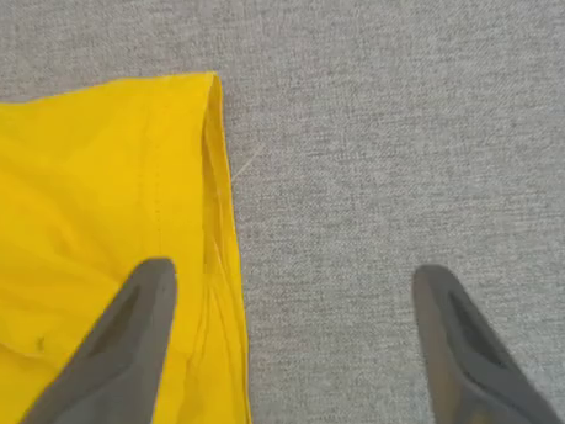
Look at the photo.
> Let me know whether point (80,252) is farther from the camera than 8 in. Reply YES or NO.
NO
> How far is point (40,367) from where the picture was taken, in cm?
approx. 17 cm
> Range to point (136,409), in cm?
approx. 8 cm
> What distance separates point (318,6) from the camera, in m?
approx. 0.18 m
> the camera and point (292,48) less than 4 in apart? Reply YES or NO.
NO
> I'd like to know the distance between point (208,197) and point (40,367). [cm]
approx. 7 cm
